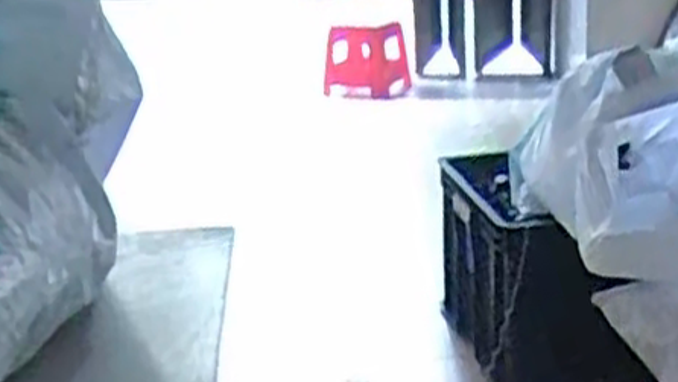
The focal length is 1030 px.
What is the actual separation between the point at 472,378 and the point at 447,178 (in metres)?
0.387

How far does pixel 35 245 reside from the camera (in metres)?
0.675

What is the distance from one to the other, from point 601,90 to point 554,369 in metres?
0.587

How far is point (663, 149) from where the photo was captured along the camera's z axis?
1.855 meters

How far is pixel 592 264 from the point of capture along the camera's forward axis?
1441mm

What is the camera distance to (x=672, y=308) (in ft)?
5.156

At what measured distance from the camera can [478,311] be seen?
6.207ft

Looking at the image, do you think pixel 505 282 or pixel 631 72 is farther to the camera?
pixel 505 282

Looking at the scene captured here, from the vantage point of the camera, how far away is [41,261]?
677mm

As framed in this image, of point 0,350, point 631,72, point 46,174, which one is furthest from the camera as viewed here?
point 631,72

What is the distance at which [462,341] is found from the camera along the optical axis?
199.4 cm

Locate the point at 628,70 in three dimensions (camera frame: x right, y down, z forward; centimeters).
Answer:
(40.6, -16.8, 144.2)

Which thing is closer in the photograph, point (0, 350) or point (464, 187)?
point (0, 350)

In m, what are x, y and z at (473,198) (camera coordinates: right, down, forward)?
(0.250, 0.014, 1.924)

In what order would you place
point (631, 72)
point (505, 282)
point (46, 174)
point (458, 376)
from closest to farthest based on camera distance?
1. point (46, 174)
2. point (631, 72)
3. point (505, 282)
4. point (458, 376)

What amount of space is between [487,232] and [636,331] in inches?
15.14

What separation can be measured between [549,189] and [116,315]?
965 millimetres

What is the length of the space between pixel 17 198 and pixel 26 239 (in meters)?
0.032

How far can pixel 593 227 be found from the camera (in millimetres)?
1433

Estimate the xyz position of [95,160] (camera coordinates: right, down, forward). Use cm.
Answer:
(-19.0, -2.4, 80.4)

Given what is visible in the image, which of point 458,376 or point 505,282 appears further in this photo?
point 458,376

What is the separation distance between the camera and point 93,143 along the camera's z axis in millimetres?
793

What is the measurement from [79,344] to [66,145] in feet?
0.479
